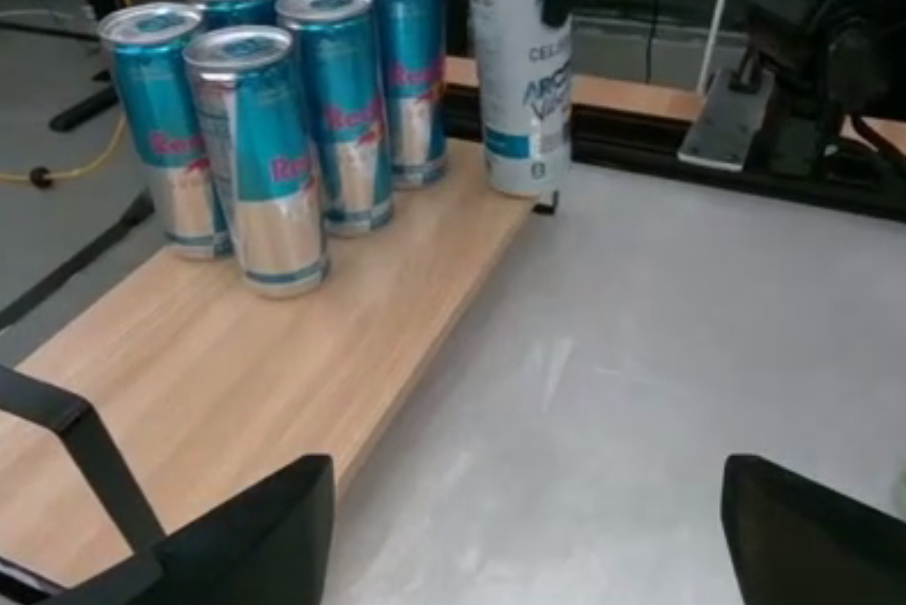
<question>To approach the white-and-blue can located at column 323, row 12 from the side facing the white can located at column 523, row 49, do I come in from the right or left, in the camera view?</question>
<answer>right</answer>
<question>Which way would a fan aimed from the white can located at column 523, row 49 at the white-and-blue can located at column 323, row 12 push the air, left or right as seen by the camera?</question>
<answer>left</answer>
